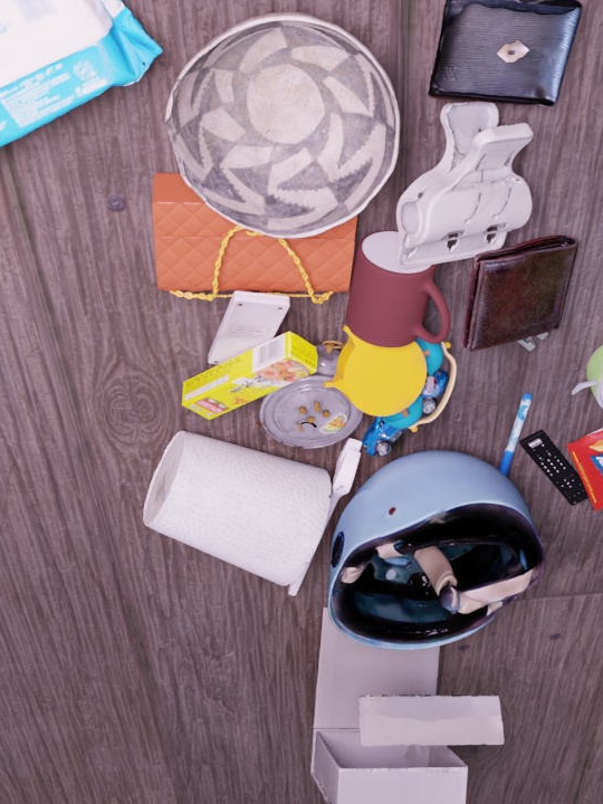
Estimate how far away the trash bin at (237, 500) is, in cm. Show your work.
Opposite edges: (156, 466), (323, 536)
True span across the view ≈ 19.0 cm
Span in pixels = √((323 − 156)² + (536 − 466)²) = 181 px
Focal length ≈ 1020 px
Distance = focal length × true span ÷ span in pixels = 1020 × 19.0 ÷ 181 = 107.1 cm
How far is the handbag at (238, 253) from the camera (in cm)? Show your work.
Opposite edges: (152, 231), (353, 262)
True span across the view ≈ 18.0 cm
Span in pixels = √((353 − 152)² + (262 − 231)²) = 203 px
Distance = focal length × true span ÷ span in pixels = 1020 × 18.0 ÷ 203 = 90.4 cm
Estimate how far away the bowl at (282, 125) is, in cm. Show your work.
Opposite edges: (164, 125), (400, 125)
True span across the view ≈ 18.7 cm
Span in pixels = 400 − 164 = 236 px
Distance = focal length × true span ÷ span in pixels = 1020 × 18.7 ÷ 236 = 80.8 cm
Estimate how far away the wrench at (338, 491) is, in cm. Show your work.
Opposite edges: (355, 438), (295, 595)
True span across the view ≈ 19.4 cm
Span in pixels = √((355 − 295)² + (595 − 438)²) = 168 px
Distance = focal length × true span ÷ span in pixels = 1020 × 19.4 ÷ 168 = 117.8 cm
